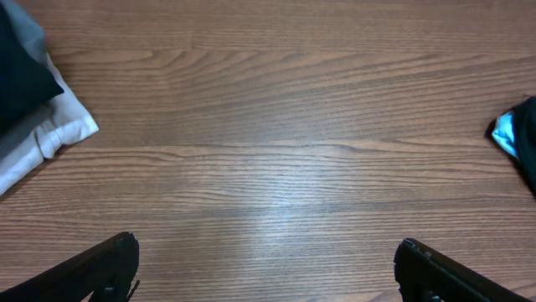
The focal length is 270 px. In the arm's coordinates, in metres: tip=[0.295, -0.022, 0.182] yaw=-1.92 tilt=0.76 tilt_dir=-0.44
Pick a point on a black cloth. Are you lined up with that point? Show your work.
Black cloth: at (28, 85)
Where the gripper would land if lowered vertically: (249, 239)
Error right in the image ≈ -0.176 m
Error up in the image ≈ 0.112 m
Image right, in the arm's axes = (cos(yaw), sin(yaw)) = (cos(-1.92), sin(-1.92)) = (-0.342, -0.940)
Image up, in the arm's axes = (-sin(yaw), cos(yaw)) = (0.940, -0.342)
Move = error right * image right + error up * image up = -0.176 * (-0.342, -0.940) + 0.112 * (0.940, -0.342) = (0.165, 0.127) m
New position = tip + move = (0.295, -0.022) + (0.165, 0.127) = (0.460, 0.105) m
Distance to move = sqrt(0.165^2 + 0.127^2) = 0.208 m
Lined up (within 0.02 m)? 0.208 >= 0.02, so no
